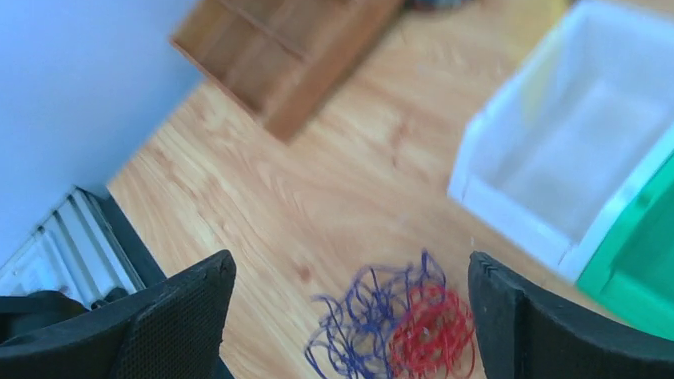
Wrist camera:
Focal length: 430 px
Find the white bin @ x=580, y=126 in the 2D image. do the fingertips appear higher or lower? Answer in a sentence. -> In the 2D image, the fingertips appear lower than the white bin @ x=580, y=126.
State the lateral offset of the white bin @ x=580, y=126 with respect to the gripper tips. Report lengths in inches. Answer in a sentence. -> Centering the tool tip on the white bin @ x=580, y=126 calls for a sideways translation of 7.5 in right.
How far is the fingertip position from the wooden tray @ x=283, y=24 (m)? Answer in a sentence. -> Measured at the fingertips, my distance to the wooden tray @ x=283, y=24 is 0.435 m.
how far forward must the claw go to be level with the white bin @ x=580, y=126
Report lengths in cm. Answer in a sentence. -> Ignoring sideways offset, the white bin @ x=580, y=126 is ahead of the fingertips along the gripper's pointing direction by 21.3 cm.
